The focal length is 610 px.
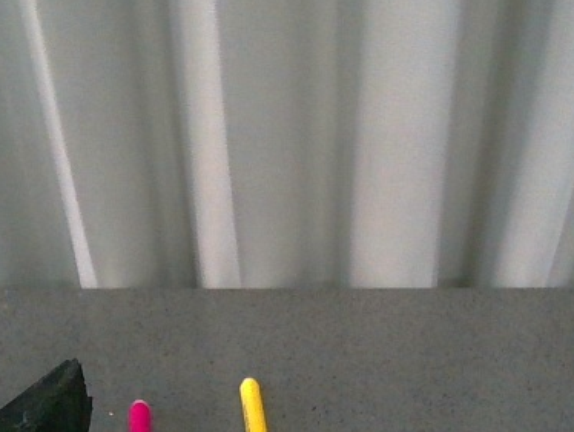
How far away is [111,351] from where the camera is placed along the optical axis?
0.56m

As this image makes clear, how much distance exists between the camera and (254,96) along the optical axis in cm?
55.6

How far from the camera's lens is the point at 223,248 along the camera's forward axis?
2.067ft

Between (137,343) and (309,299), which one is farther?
(309,299)

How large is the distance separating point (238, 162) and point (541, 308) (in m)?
0.34

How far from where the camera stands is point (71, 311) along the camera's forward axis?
61.8 cm

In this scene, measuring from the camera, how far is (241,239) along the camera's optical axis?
622 mm

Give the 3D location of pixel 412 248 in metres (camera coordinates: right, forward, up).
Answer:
(0.128, 0.627, -0.033)

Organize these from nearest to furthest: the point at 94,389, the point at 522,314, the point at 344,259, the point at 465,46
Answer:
1. the point at 94,389
2. the point at 465,46
3. the point at 522,314
4. the point at 344,259

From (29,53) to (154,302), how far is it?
0.27m

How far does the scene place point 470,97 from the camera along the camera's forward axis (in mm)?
590

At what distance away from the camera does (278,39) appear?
544 mm

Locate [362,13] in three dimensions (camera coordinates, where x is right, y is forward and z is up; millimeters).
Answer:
(65, 534, 174)

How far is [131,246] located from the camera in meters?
0.65

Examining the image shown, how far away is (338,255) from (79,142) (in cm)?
29.7

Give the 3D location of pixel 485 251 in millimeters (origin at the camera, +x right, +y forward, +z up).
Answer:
(217, 672, -39)

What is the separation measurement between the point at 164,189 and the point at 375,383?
0.962 feet

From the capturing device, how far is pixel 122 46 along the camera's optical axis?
0.56 metres

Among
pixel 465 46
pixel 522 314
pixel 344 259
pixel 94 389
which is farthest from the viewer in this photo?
pixel 344 259

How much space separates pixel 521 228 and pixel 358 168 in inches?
7.00

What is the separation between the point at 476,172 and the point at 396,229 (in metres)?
0.11

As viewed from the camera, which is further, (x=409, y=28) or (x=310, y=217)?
(x=310, y=217)
